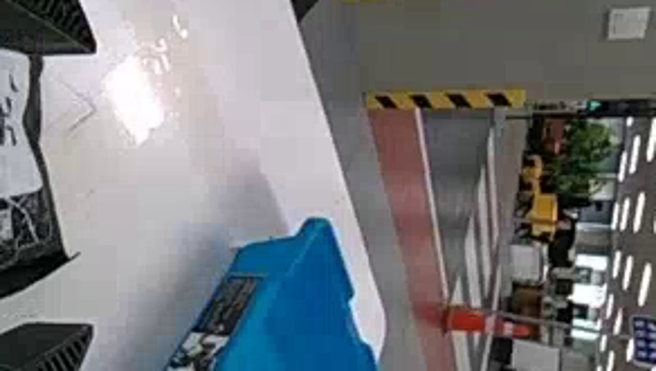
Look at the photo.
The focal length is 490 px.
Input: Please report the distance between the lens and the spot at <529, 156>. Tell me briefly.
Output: Close to 10.19 metres.
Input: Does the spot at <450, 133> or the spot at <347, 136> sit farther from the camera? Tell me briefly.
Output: It would be the spot at <450, 133>.
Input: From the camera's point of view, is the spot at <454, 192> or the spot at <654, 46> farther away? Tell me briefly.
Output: My answer is the spot at <454, 192>.
